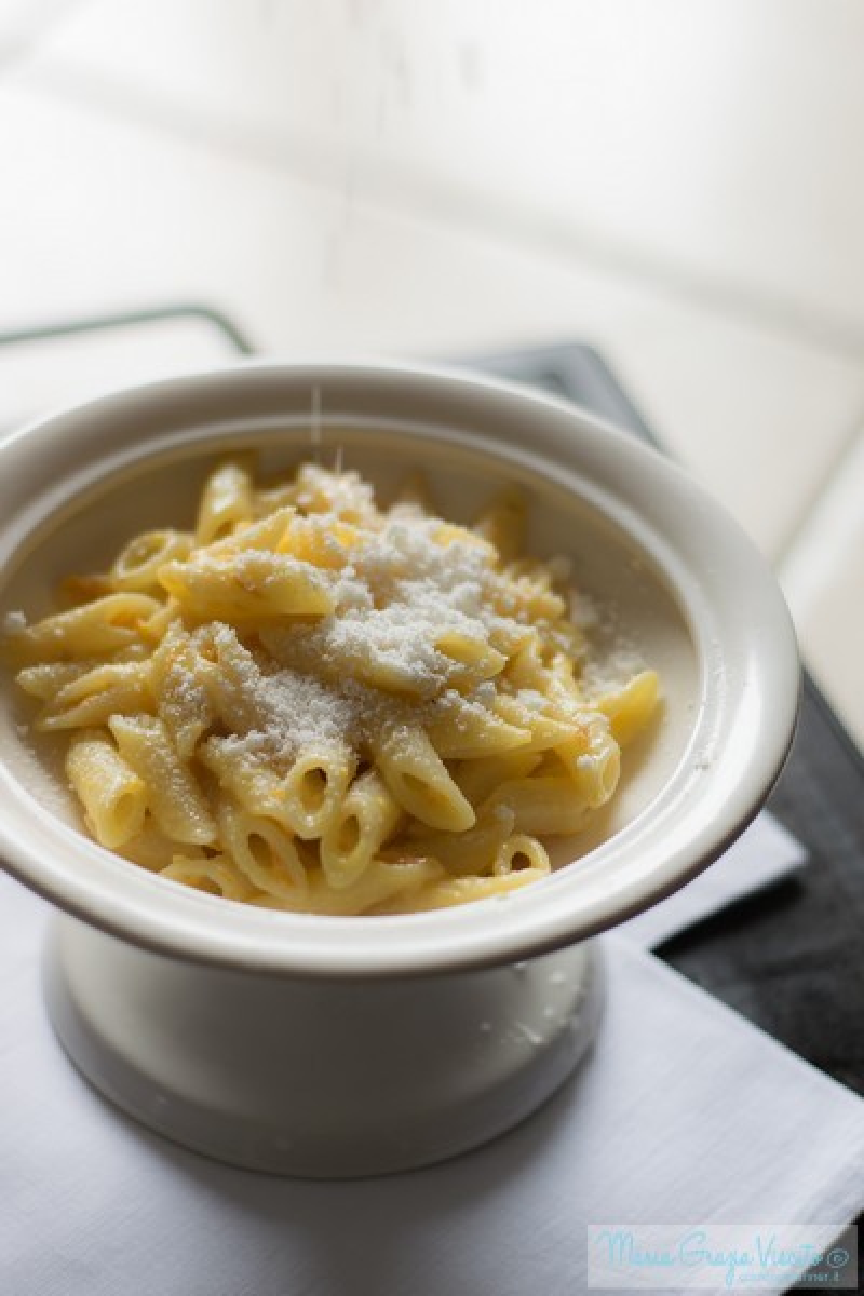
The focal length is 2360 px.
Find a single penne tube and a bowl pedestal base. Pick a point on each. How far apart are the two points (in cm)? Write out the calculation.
Single penne tube: pixel (361, 888), depth: about 52.9 cm
Bowl pedestal base: pixel (318, 1050), depth: about 54.9 cm
Offset across the image: about 4.1 cm
Depth offset = 54.9 - 52.9 = 2.0 cm
Total distance = sqrt(offset across the image^2 + depth offset^2) = sqrt(4.1^2 + 2.0^2) = 4.6 cm
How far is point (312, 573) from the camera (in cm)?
55.9
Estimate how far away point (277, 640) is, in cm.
56.3
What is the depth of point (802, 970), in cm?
59.7
